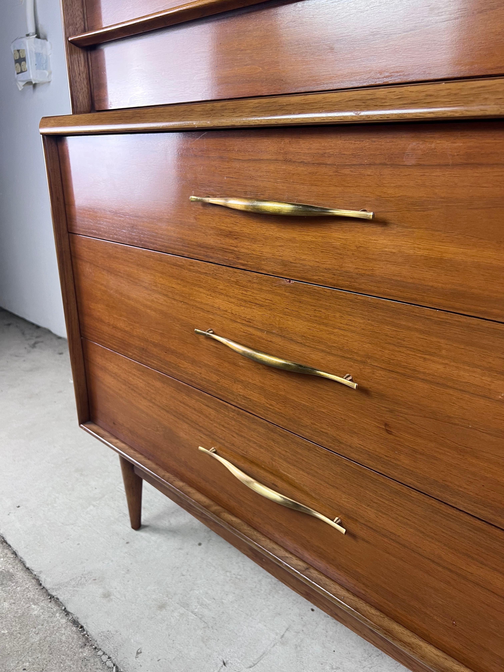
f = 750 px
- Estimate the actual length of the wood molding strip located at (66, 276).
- approx. 0.48 m
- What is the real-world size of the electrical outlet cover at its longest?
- approx. 0.13 m
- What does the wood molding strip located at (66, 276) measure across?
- approx. 0.02 m
